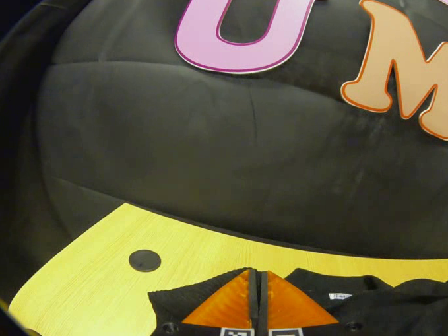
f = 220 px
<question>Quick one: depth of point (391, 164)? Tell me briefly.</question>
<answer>Approximately 31.2 centimeters.</answer>
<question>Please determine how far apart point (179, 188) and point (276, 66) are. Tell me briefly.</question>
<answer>Just about 31.4 centimeters.</answer>
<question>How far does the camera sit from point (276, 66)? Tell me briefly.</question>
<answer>Roughly 30.3 centimeters.</answer>
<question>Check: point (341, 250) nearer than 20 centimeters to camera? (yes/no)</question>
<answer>no</answer>
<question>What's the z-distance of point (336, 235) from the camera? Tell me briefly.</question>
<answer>Its depth is about 38.1 centimeters.</answer>
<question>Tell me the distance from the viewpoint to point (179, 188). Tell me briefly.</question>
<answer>41.0 centimeters.</answer>
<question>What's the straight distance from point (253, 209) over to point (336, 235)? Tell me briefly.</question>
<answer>Just about 19.9 centimeters.</answer>
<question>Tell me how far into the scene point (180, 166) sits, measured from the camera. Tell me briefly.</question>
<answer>That's 39.6 centimeters.</answer>
